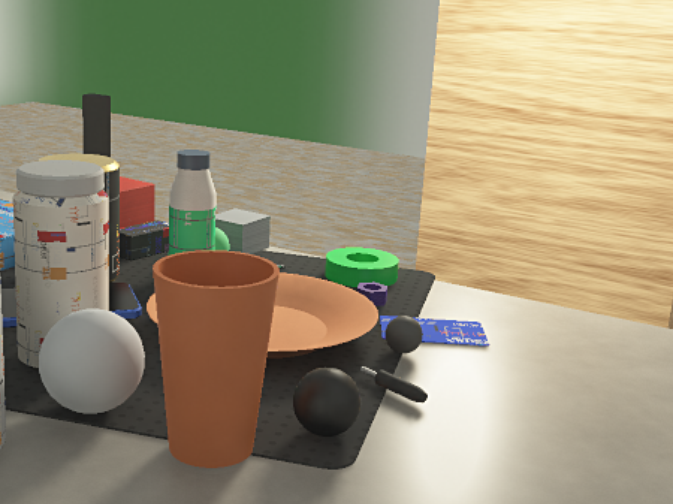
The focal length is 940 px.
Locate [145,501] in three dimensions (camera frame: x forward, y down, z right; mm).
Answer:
(508, 136, -104)

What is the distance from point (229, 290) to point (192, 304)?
22 mm

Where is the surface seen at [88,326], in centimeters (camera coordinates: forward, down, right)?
(57.3, 4.6, -15.3)

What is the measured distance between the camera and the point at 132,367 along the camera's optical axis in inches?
22.85

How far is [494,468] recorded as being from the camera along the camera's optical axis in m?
0.57

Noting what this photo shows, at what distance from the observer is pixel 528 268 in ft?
6.45

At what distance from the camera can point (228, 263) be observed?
1.867ft

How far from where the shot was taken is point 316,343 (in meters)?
0.73

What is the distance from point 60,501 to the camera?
0.50 metres

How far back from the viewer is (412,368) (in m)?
0.71

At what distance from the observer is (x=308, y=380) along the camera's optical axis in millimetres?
580

